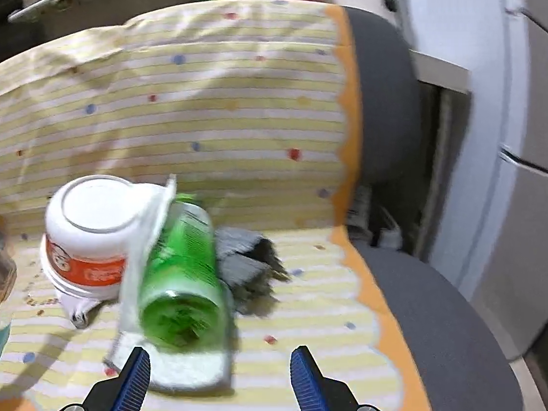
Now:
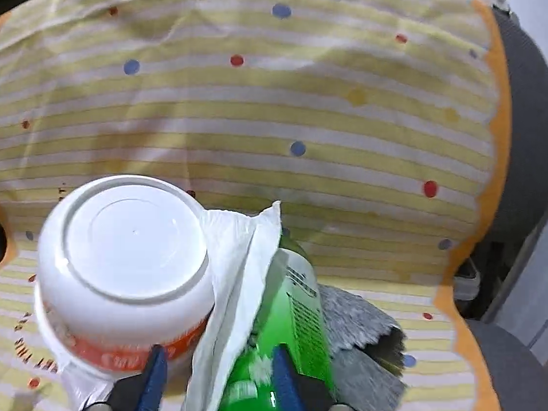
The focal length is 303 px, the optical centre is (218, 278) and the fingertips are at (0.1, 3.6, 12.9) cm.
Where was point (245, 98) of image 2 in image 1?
[160, 121]
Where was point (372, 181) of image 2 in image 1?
[249, 157]
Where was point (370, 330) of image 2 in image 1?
[247, 242]
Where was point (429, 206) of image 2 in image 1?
[297, 166]
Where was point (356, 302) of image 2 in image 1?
[241, 231]
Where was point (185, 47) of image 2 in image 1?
[122, 93]
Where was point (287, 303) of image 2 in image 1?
[183, 226]
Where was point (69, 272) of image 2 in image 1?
[66, 222]
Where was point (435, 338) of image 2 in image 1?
[324, 259]
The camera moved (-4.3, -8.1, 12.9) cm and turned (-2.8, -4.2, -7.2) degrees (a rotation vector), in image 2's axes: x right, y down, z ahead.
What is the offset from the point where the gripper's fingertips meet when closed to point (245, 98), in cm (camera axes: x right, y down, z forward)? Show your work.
Match in image 1: (160, 121)
Lens distortion: too large to triangulate
Depth by eye ≈ 20.5 cm
Right of the camera ≈ 2.1 cm
Down from the camera ≈ -14.0 cm
From the fingertips = (right, down, depth) − fingertips = (2.1, -14.0, 20.5) − (0.1, 3.6, 12.9) = (2.0, -17.6, 7.6) cm
Would the fingertips close on that exact spot? no
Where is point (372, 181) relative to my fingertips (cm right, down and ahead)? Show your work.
Match in image 1: (249, 157)
Lens distortion: too large to triangulate
Depth by eye ≈ 21.9 cm
Right of the camera ≈ 12.8 cm
Down from the camera ≈ -8.1 cm
From the fingertips = (right, down, depth) − fingertips = (12.8, -8.1, 21.9) − (0.1, 3.6, 12.9) = (12.7, -11.7, 9.0) cm
Would the fingertips close on that exact spot? no
